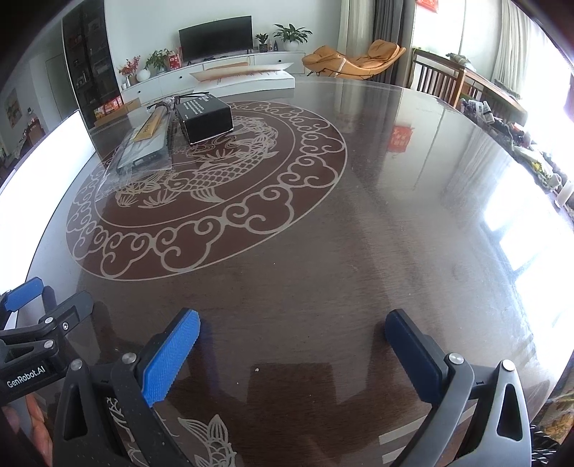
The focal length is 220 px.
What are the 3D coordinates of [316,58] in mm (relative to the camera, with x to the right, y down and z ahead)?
(235, -1685, 1431)

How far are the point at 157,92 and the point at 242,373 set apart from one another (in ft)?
10.32

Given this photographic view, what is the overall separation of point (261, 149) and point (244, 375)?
0.651ft

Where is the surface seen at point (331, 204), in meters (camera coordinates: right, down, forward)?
(0.031, -0.031, 0.162)

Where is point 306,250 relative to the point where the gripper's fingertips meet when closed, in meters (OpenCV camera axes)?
(0.009, -0.034, 0.010)

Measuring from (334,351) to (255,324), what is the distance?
4.4cm

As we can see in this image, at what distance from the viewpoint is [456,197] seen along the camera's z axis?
175mm

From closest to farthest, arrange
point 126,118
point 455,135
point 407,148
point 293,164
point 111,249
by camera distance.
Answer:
point 111,249 < point 293,164 < point 407,148 < point 455,135 < point 126,118

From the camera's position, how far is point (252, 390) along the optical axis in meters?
0.09

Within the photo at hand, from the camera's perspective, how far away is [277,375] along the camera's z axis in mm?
96

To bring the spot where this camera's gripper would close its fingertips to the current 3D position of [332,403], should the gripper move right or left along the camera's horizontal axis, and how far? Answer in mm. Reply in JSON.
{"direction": "right", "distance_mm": 20}

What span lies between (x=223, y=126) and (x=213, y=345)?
0.23 m

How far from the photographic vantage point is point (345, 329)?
0.360 ft

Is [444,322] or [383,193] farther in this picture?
[383,193]

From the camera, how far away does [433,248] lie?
0.14 metres

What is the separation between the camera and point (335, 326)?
4.37 inches

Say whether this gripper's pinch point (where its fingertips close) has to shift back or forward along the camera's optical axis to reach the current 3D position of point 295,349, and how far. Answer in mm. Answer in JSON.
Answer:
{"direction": "back", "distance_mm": 25}

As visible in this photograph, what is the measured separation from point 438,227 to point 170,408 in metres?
0.22

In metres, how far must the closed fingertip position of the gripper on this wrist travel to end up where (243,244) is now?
0.05

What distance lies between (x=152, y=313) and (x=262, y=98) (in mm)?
362

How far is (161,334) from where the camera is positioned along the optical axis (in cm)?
7.9

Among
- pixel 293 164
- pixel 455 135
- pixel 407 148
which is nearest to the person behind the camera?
pixel 293 164

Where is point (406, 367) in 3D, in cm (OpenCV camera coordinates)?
(5.2, 5.4, 7.8)

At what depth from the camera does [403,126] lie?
0.26m

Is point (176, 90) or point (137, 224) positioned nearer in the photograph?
point (137, 224)

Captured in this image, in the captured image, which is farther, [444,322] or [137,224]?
[137,224]

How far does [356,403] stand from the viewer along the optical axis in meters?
0.09
